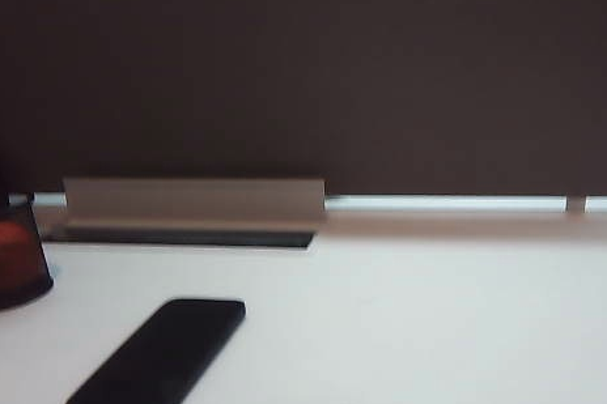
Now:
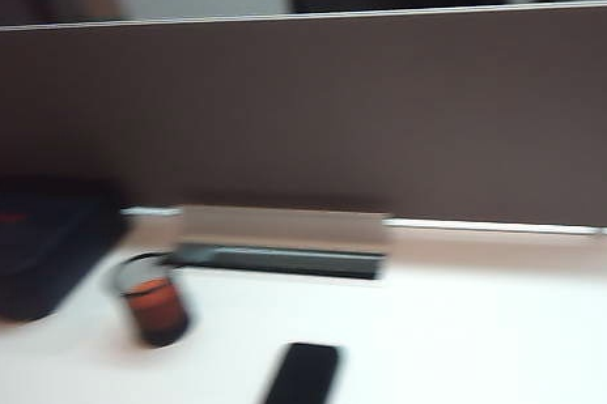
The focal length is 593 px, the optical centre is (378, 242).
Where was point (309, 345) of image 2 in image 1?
[196, 301]
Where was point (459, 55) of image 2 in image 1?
out of view
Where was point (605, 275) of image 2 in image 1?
[586, 239]
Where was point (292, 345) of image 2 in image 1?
[170, 302]
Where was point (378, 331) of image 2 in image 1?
[298, 291]
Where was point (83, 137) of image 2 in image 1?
out of view
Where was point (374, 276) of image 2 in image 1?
[300, 246]
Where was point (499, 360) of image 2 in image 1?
[457, 312]
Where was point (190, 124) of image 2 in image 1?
[85, 70]
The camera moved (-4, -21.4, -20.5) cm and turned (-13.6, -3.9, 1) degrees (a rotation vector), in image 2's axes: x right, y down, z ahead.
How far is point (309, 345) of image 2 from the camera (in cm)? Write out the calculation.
Match in image 1: (196, 301)
Lens distortion: small
With the camera's turn undone = (196, 301) rotated by (13.6, 3.9, -1) degrees = (239, 162)
Shift in y = 162 - 345 = -183 px
Pixels from centre = 162 - 242 = -80 px
Depth = (focal length * move down - pixels from centre * move ahead) / shift = (593 * (-21.4) - (-80) * (-20.5)) / (-183) = (-12690.2 - 1640) / (-183) = -14330.2 / (-183) = 78.3 cm
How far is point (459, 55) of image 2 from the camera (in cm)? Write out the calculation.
Match in image 1: out of view, so can't triangulate
Depth ≈ 77.3 cm
